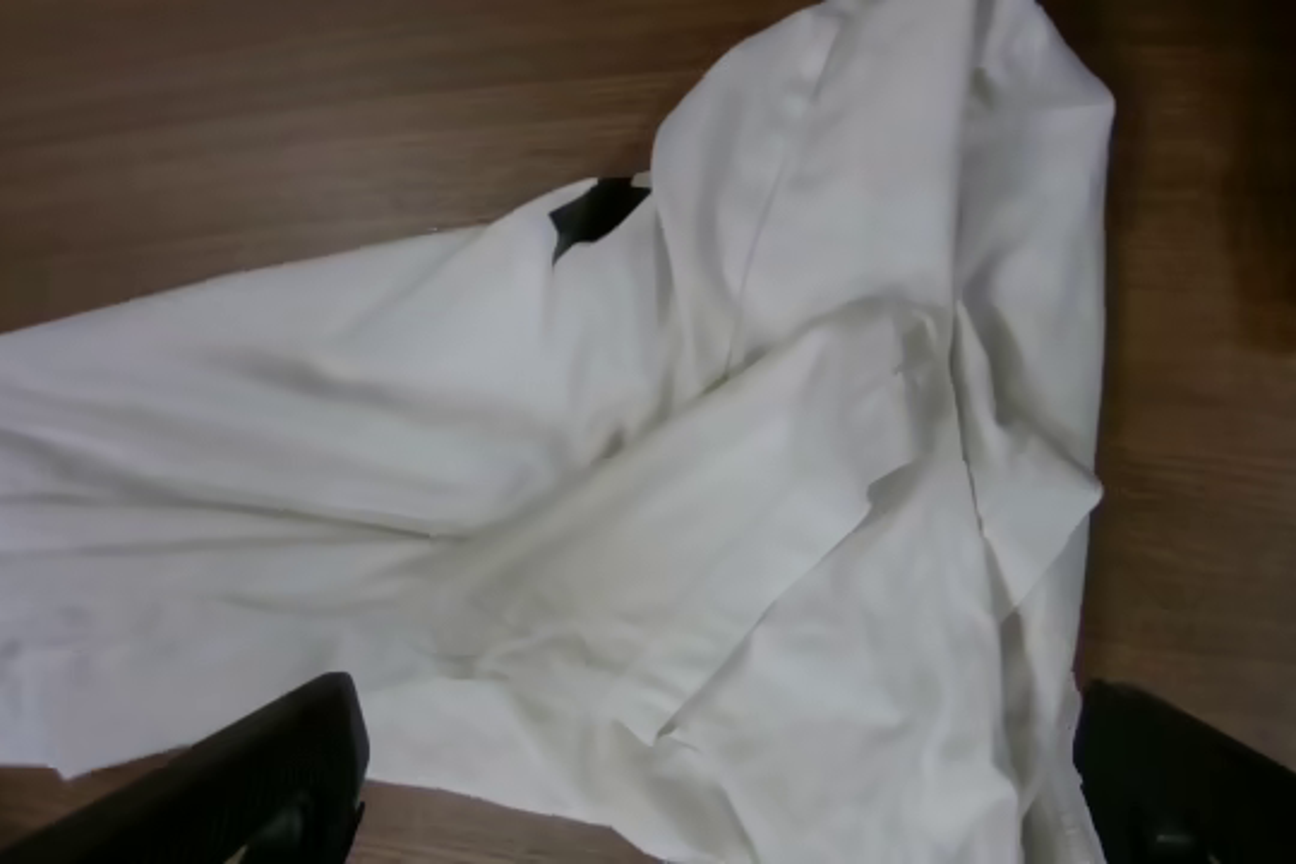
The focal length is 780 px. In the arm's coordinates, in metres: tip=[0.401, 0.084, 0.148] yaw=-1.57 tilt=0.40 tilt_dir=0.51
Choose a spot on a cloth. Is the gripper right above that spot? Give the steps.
Cloth: pixel (771, 481)
Spot straight below the gripper: (830, 512)
Gap right in the picture ≈ -0.018 m
Gap up in the picture ≈ 0.008 m
Picture right, in the arm's axes = (cos(yaw), sin(yaw)) = (cos(-1.57), sin(-1.57)) = (0.001, -1.000)
Picture up, in the arm's axes = (-sin(yaw), cos(yaw)) = (1.000, 0.001)
Move = gap right · picture right + gap up · picture up = -0.018 · (0.001, -1.000) + 0.008 · (1.000, 0.001) = (0.008, 0.018) m
Target = tip + move = (0.401, 0.084) + (0.008, 0.018) = (0.409, 0.102) m
Length of the move = √(0.008² + 0.018²) = 0.01970 m
Lined up (within 0.02 m)? 0.01970 < 0.02, so yes
